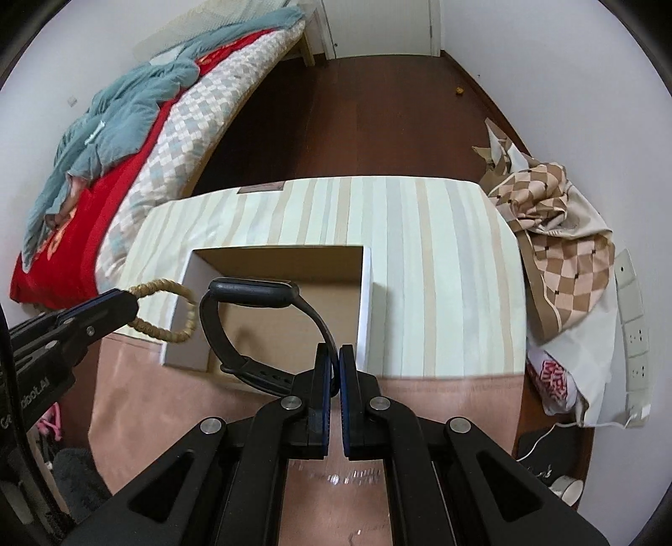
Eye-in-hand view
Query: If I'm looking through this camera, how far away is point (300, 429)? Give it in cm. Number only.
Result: 7.2
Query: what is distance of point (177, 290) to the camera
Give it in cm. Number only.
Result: 15.7
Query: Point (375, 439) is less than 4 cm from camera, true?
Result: no
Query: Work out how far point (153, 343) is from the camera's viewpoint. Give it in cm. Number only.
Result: 27.5
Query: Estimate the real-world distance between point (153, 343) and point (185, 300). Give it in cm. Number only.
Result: 12.4
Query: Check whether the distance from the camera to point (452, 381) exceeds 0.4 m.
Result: no
